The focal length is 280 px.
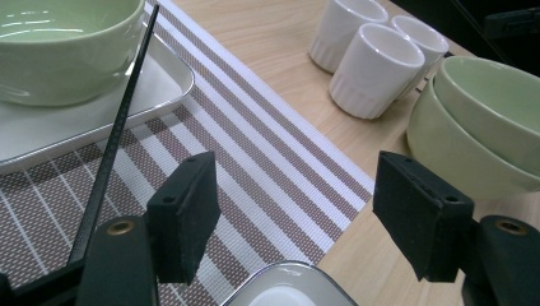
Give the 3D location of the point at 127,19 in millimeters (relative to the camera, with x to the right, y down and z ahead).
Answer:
(-79, -74, 151)

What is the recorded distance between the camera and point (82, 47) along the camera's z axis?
13.6 cm

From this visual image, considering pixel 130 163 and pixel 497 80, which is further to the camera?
pixel 497 80

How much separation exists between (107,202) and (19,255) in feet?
0.139

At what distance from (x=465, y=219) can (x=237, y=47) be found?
26.7 cm

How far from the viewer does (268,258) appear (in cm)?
16.4

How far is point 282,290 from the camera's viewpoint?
0.142m

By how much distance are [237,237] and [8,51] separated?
0.467 ft

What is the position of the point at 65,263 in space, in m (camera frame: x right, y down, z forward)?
(-0.100, 0.054, 0.133)

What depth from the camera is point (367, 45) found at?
224 millimetres

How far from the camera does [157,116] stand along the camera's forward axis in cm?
20.0

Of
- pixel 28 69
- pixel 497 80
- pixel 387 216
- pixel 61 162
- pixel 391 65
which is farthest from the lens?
pixel 497 80

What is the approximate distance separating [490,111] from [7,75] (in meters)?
0.270

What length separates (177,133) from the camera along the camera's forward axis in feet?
0.656

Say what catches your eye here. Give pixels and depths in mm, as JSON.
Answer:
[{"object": "white square plate", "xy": [172, 83], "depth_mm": 225}, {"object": "striped mat", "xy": [268, 167], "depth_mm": 204}]

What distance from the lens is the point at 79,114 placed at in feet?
0.605

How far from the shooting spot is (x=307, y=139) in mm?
234
